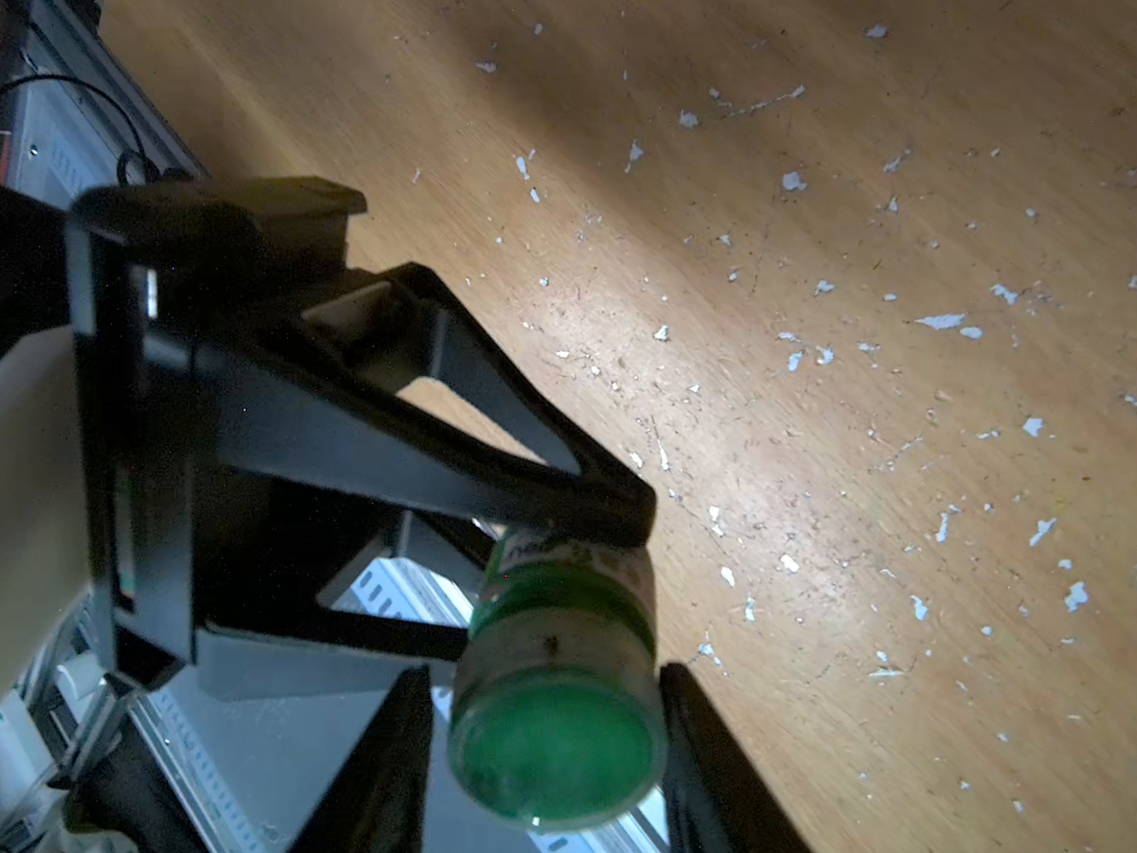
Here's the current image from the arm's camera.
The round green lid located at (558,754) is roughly 3 cm across.
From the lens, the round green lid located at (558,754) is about 8 cm away.
